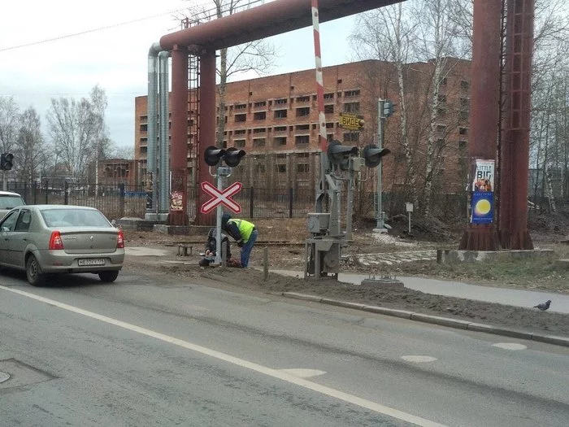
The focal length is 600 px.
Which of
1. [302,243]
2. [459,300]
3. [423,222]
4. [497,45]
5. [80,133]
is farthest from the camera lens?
[80,133]

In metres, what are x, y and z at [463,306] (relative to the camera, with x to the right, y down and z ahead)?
(3.01, 1.55, 10.10)

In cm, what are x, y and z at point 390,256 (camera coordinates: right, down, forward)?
(346, 141, 1966)

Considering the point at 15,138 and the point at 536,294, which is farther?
the point at 15,138

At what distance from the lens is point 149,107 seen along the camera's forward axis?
26578 millimetres

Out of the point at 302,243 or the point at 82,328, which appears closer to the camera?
the point at 82,328

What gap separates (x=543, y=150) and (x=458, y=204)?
50.5 ft

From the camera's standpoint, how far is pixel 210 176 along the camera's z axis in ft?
85.1

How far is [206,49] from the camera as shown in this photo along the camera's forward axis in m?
25.8

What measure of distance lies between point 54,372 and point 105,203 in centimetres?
2771

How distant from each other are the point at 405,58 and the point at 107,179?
5056 cm

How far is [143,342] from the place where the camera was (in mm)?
7359

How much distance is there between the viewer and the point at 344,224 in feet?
100

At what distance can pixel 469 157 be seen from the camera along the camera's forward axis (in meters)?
17.8

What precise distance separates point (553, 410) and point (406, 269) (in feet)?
34.2

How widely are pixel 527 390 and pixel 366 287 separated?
5793 mm

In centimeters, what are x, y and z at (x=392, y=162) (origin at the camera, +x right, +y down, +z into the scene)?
(707, -336, 3953)

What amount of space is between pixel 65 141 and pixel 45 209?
225 feet

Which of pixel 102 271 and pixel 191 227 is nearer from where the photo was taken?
pixel 102 271

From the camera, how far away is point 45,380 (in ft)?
18.9

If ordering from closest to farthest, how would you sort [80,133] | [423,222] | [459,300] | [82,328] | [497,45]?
[82,328]
[459,300]
[497,45]
[423,222]
[80,133]

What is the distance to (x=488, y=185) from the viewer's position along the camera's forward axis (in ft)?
57.0

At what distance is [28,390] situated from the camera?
543cm
